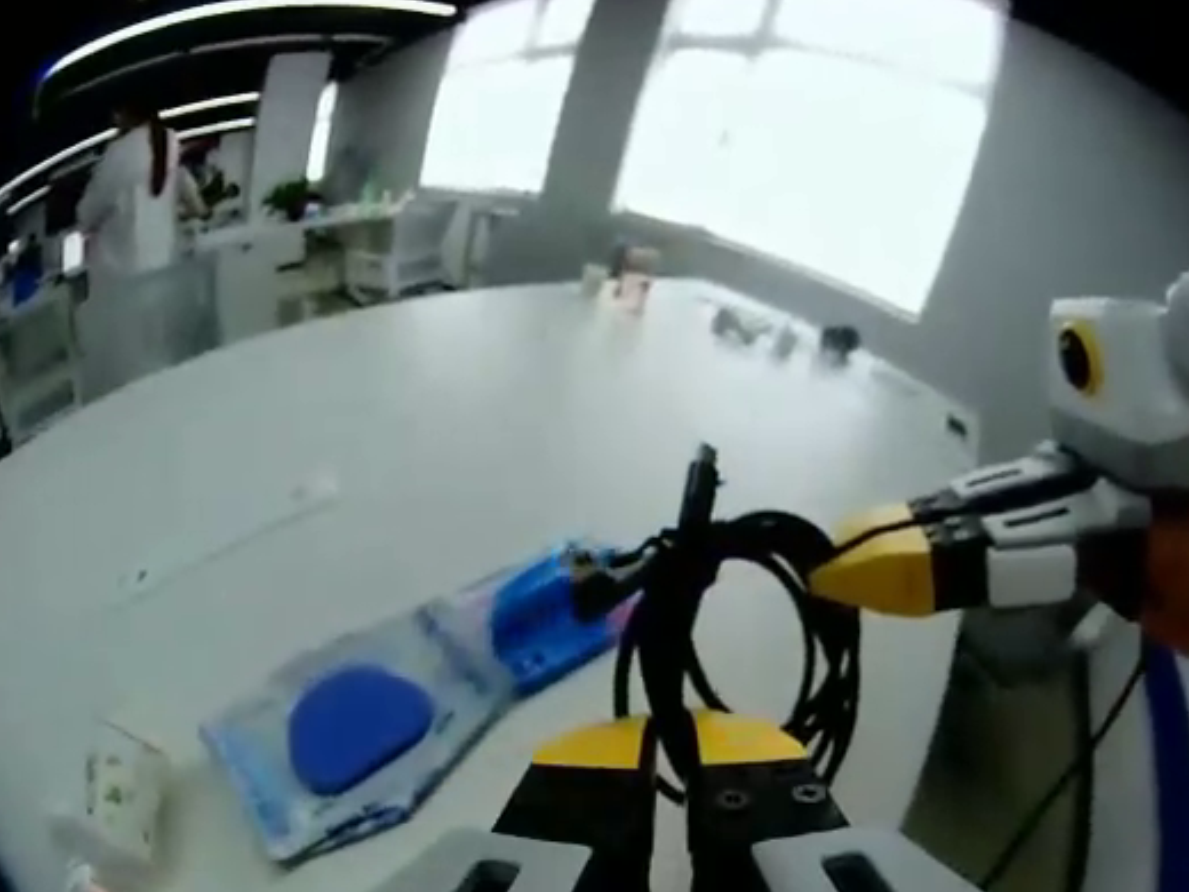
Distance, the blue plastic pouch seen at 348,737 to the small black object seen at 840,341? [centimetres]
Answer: 144.5 cm
